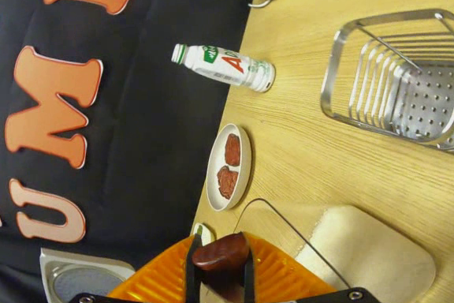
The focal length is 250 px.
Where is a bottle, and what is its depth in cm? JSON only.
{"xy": [216, 62], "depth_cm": 39.6}
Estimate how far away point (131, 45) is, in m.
0.728
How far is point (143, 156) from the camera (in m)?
0.807
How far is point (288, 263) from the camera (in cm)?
10.0
